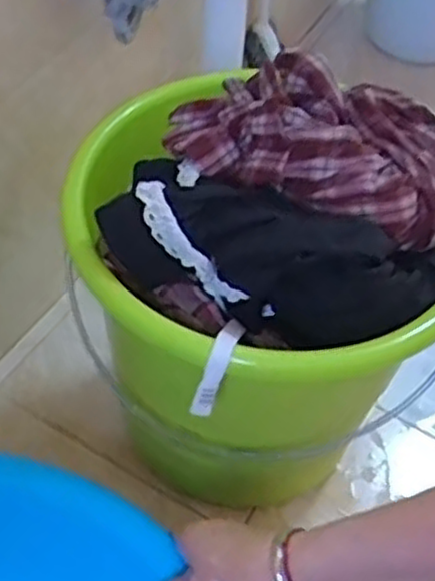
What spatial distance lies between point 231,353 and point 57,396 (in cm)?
37.3

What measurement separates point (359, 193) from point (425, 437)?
14.99 inches

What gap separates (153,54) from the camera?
2.745 feet

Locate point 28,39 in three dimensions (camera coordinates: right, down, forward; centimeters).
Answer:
(-16.0, -21.1, 65.3)

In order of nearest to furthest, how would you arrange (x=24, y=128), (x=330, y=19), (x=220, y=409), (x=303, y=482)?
(x=220, y=409) → (x=24, y=128) → (x=303, y=482) → (x=330, y=19)

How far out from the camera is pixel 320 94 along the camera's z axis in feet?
1.96

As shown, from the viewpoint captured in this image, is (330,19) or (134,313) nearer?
(134,313)

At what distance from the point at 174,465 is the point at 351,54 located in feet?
2.51

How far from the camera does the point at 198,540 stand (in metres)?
0.49

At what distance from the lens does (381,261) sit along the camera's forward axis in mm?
503

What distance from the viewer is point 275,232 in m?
0.51

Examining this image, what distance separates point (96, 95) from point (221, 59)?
16.5cm

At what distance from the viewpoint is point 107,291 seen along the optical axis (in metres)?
0.52

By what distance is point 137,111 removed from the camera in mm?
595

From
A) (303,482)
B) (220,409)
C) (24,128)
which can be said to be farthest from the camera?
(303,482)

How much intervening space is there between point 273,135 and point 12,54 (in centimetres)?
24.4

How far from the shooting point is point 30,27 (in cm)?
64.7

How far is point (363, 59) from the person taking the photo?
1.21m

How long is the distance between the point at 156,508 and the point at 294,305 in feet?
1.03

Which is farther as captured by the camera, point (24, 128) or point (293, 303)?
point (24, 128)

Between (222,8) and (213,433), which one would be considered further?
(222,8)

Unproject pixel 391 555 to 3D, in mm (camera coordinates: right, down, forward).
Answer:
(97, 148, 428)

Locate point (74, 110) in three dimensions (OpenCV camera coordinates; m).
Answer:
(-0.139, -0.174, 0.749)
